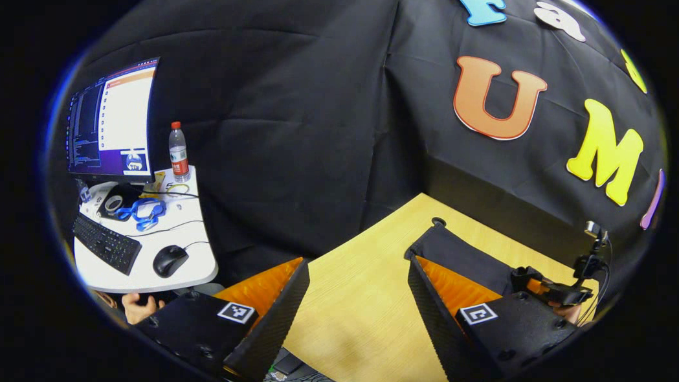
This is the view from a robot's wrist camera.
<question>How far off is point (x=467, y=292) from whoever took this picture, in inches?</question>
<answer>That's 3.2 inches.</answer>
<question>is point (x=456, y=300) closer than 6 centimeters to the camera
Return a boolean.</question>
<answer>false</answer>
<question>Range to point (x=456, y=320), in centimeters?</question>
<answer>I'd estimate 6.3 centimeters.</answer>
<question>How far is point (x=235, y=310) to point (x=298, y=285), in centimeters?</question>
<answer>Roughly 5.8 centimeters.</answer>
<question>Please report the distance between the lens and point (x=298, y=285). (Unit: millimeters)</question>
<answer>Looks like 122 millimeters.</answer>
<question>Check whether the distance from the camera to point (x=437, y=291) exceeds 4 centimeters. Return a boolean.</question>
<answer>true</answer>
